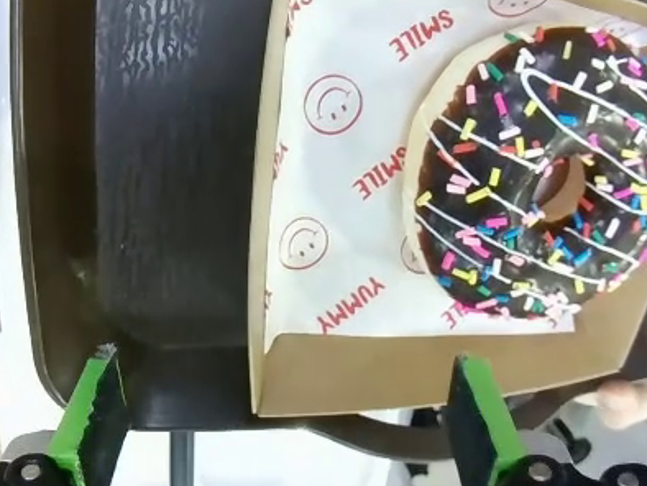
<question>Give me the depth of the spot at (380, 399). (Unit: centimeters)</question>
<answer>20.3</answer>
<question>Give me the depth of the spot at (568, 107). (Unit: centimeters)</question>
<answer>16.8</answer>
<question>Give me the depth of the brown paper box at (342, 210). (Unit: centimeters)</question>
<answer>18.6</answer>
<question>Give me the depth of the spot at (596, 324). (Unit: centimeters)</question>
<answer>23.5</answer>
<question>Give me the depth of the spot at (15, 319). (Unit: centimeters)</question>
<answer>39.2</answer>
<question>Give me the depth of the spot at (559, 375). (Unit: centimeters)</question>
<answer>22.2</answer>
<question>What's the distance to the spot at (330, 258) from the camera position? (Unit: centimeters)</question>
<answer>19.3</answer>
